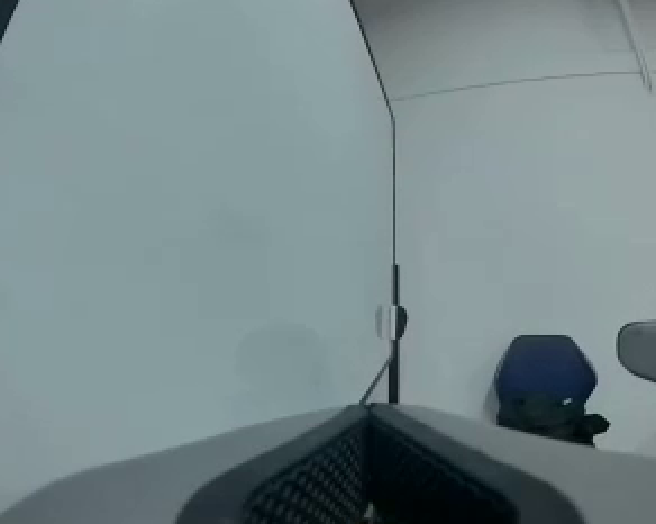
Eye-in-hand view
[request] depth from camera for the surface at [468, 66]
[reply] 1.609 m
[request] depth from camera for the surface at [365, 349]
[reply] 0.909 m
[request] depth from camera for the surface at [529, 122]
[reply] 1.466 m
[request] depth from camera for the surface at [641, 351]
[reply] 0.123 m
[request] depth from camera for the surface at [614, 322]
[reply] 1.266 m
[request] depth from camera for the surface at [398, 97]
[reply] 1.797 m
